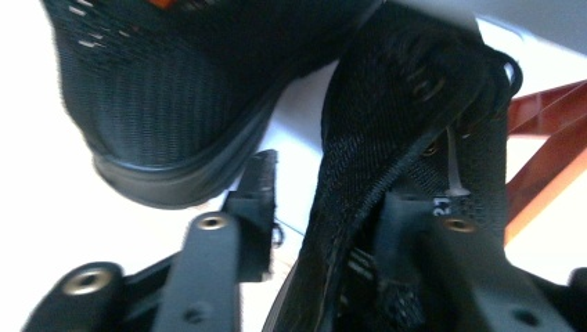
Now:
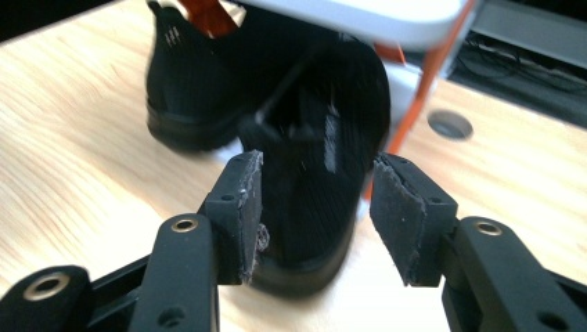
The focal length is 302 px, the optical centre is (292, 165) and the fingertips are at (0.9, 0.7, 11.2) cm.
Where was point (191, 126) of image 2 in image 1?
[165, 176]
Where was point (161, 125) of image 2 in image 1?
[111, 175]
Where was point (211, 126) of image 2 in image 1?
[201, 168]
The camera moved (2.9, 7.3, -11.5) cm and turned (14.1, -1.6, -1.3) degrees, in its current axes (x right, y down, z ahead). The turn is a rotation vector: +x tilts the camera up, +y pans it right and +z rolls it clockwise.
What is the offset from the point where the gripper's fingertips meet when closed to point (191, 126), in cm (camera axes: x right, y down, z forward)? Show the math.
Same point in image 1: (165, 176)
Lens distortion: small
Corrected for the turn = (165, 176) rotated by (-14.1, 1.6, 1.3) degrees = (169, 249)
Shift in y = 249 - 126 = 123 px
Pixels from centre = 249 - 165 = 84 px
Depth = (focal length · move down - pixels from centre · move ahead) / shift = (302 · 7.3 - 84 · (-11.5)) / 123 = (2204.6 - (-966)) / 123 = 3170.6 / 123 = 25.8 cm
Right of the camera = (x - centre x) · depth / focal length = (191 - 292) · 25.8 / 302 = -8.6 cm
Down from the camera = (y - centre y) · depth / focal length = (126 - 165) · 25.8 / 302 = -3.3 cm
Offset = (right, down, depth) - fingertips = (-8.6, -3.3, 25.8) - (0.9, 0.7, 11.2) = (-9.5, -4.0, 14.6) cm
Is that point where the fingertips would close? no
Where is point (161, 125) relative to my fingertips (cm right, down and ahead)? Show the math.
Same point in image 1: (111, 175)
Lens distortion: small
Corrected for the turn = (111, 175) rotated by (-14.1, 1.6, 1.3) degrees = (115, 247)
Shift in y = 247 - 125 = 122 px
Pixels from centre = 247 - 165 = 82 px
Depth = (focal length · move down - pixels from centre · move ahead) / shift = (302 · 7.3 - 82 · (-11.5)) / 122 = (2204.6 - (-943)) / 122 = 3147.6 / 122 = 25.8 cm
Right of the camera ≈ -11.3 cm
Down from the camera ≈ -3.5 cm
Offset = (right, down, depth) - fingertips = (-11.3, -3.5, 25.8) - (0.9, 0.7, 11.2) = (-12.2, -4.2, 14.6) cm
Is that point where the fingertips would close? no
